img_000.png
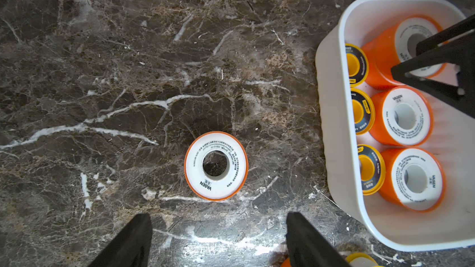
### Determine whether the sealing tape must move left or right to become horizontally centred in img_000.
left

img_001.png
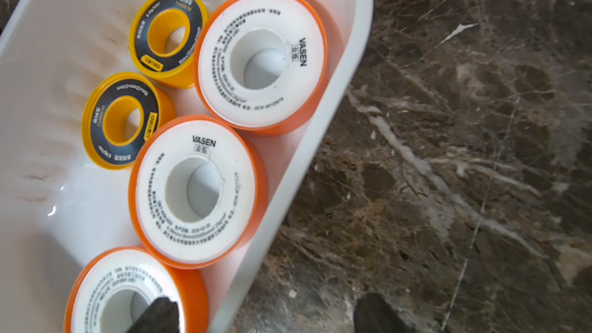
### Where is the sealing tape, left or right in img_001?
left

